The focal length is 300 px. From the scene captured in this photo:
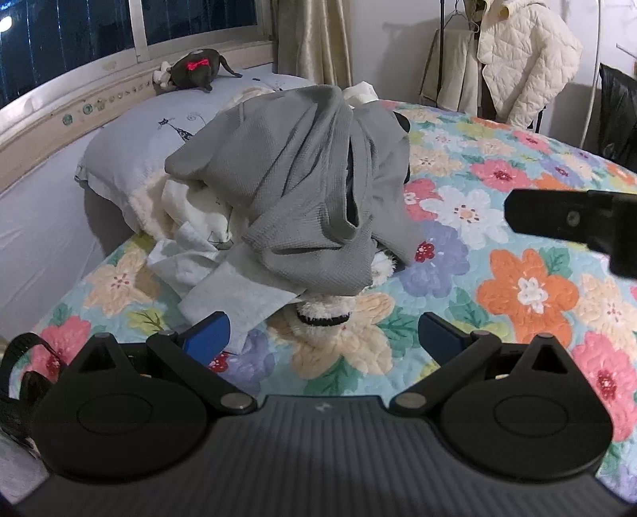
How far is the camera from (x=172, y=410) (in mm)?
53

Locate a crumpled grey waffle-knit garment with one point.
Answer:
(303, 187)

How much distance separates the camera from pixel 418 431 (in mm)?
50

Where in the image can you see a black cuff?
(324, 321)

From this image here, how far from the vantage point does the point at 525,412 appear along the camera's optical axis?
48 mm

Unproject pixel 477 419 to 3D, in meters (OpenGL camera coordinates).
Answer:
(0.033, -0.036, -0.050)

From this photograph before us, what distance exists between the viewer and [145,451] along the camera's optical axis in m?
0.040

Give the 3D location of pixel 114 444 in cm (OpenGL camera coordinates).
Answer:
(-4.2, -3.9, -3.9)

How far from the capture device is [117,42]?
0.743 m

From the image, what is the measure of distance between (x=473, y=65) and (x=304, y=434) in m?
1.623

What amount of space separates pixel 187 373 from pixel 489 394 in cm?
7.8

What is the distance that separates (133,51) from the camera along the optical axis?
836 mm

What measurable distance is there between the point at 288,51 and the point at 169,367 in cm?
147.8

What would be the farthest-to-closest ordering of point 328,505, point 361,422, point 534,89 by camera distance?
point 534,89, point 361,422, point 328,505

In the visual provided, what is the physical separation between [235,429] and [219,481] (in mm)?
14

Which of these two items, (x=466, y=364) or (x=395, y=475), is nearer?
(x=395, y=475)

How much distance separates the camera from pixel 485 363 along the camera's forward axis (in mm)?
75

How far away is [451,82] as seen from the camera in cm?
123.3

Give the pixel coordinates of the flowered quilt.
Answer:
[518, 286]

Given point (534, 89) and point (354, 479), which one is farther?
point (534, 89)

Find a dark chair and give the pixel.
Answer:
(617, 111)
